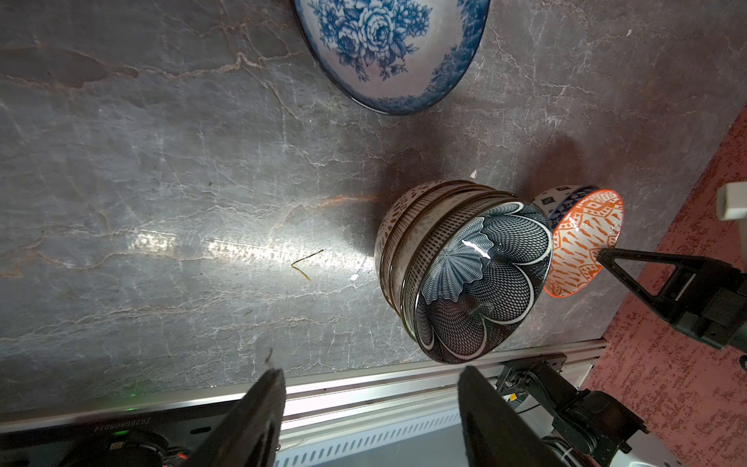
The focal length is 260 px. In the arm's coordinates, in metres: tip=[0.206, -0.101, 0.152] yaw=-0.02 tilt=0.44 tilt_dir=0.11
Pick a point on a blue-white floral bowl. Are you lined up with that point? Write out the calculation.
Blue-white floral bowl: pixel (395, 51)
Going straight down, the gripper lands at: (295, 230)
Gap right in the image ≈ 0.079 m
Gap up in the image ≈ 0.119 m
Image right, in the arm's axes = (cos(yaw), sin(yaw)) = (cos(-0.02), sin(-0.02)) = (1.000, -0.020)
Image up, in the arm's axes = (-sin(yaw), cos(yaw)) = (0.020, 1.000)
Move = gap right × image right + gap up × image up = 0.079 × (1.000, -0.020) + 0.119 × (0.020, 1.000) = (0.081, 0.117) m
New position = tip + move = (0.206, -0.101) + (0.081, 0.117) = (0.287, 0.016) m
Distance to move = √(0.081² + 0.117²) = 0.142 m
Lined up (within 0.02 m)? 0.142 ≥ 0.02, so no
